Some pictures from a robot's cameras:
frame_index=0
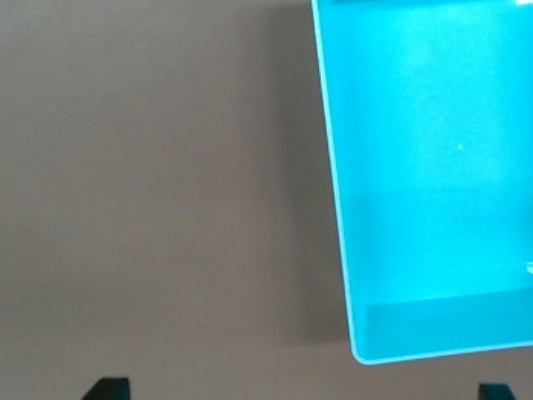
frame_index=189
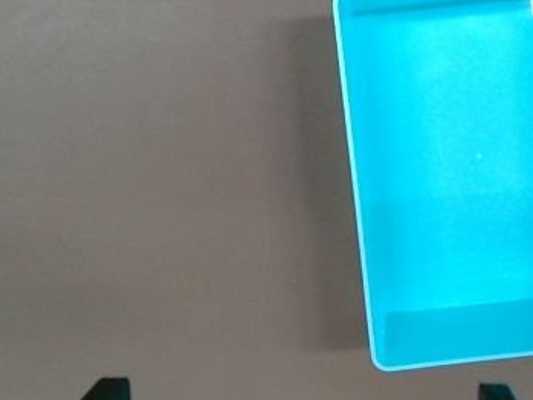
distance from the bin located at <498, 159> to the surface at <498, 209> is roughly 50 mm
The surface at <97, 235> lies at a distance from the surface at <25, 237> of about 73 mm.
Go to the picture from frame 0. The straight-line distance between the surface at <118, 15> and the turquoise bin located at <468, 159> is 353 mm.
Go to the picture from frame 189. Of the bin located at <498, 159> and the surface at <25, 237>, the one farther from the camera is the surface at <25, 237>.
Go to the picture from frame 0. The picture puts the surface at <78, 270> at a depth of 617 mm.
